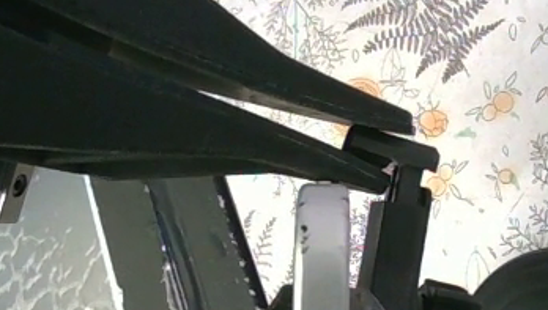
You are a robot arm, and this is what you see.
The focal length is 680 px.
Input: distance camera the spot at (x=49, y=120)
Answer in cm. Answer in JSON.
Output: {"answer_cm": 11.7}
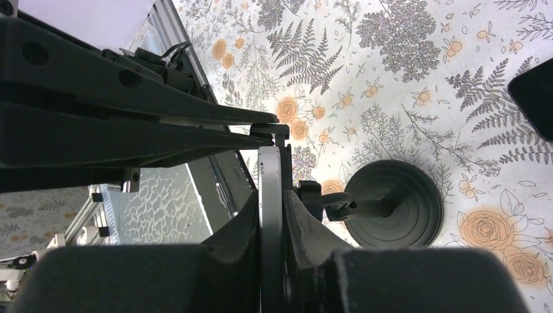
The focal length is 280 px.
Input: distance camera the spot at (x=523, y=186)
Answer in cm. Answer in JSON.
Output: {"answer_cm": 26.2}
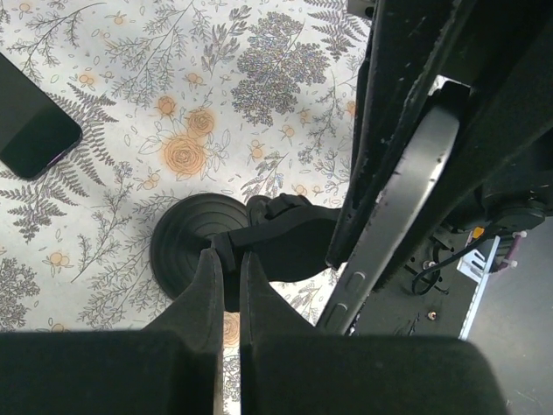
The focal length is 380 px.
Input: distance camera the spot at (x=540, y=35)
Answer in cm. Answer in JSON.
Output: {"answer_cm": 7.7}
